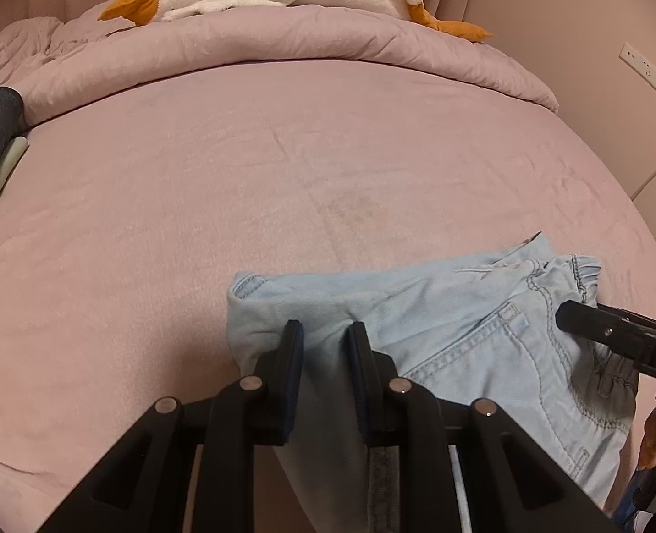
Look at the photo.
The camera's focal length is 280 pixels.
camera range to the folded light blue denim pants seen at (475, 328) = 13.1 centimetres
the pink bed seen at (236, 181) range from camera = 16.9 centimetres
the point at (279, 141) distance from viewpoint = 19.9 centimetres
